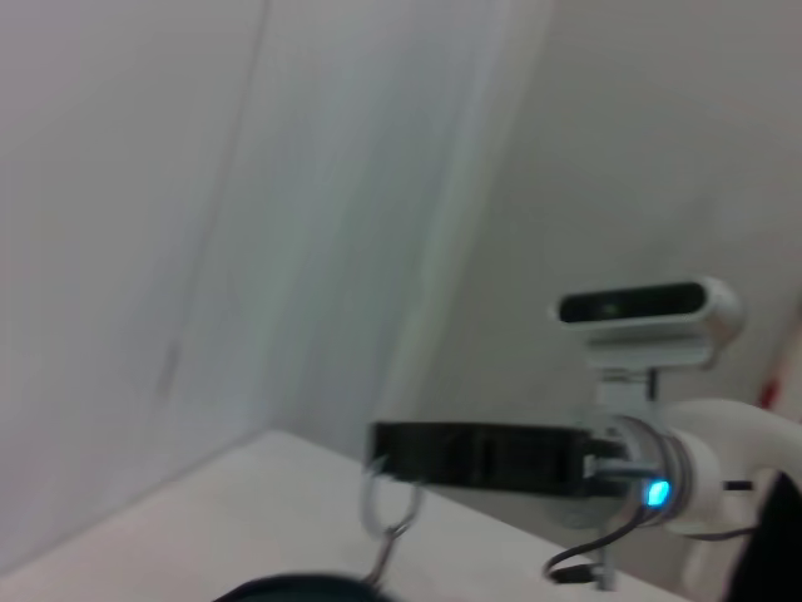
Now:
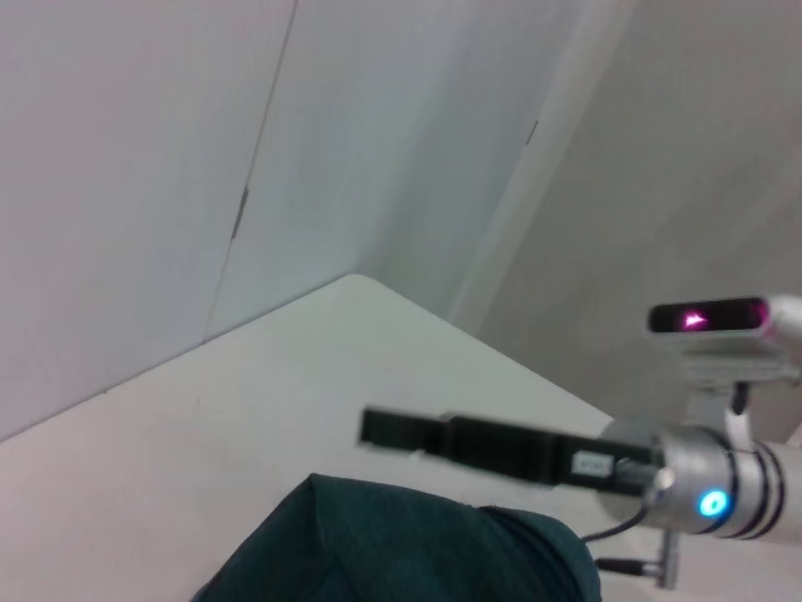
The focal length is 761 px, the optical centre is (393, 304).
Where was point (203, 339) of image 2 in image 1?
[131, 497]
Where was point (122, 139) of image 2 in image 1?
[68, 296]
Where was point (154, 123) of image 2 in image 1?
[95, 280]
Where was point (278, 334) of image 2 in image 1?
[203, 486]
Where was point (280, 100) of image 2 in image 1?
[200, 259]
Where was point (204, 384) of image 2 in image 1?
[137, 539]
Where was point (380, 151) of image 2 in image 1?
[286, 304]
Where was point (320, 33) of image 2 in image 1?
[232, 200]
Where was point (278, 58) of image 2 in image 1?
[199, 222]
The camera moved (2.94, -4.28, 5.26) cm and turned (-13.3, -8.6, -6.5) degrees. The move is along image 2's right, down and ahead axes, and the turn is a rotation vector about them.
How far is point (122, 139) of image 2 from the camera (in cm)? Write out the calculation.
Match in image 1: (68, 296)
Lens distortion: small
Corrected for the turn = (68, 296) rotated by (13.3, 8.6, 6.5) degrees = (200, 90)
Parallax in x = 200 - 122 = 78 px
Pixels from centre = 200 - 393 = -193 px
Depth = (focal length · move right - pixels from centre · move ahead) / parallax = (761 · 2.94 - (-193) · 5.26) / 78 = (2237.34 - (-1015.18)) / 78 = 3252.52 / 78 = 41.7 cm
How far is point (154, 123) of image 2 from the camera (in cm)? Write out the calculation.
Match in image 1: (95, 280)
Lens distortion: small
Corrected for the turn = (95, 280) rotated by (13.3, 8.6, 6.5) degrees = (226, 76)
Parallax in x = 226 - 154 = 72 px
Pixels from centre = 226 - 393 = -167 px
Depth = (focal length · move right - pixels from centre · move ahead) / parallax = (761 · 2.94 - (-167) · 5.26) / 72 = (2237.34 - (-878.42)) / 72 = 3115.76 / 72 = 43.3 cm
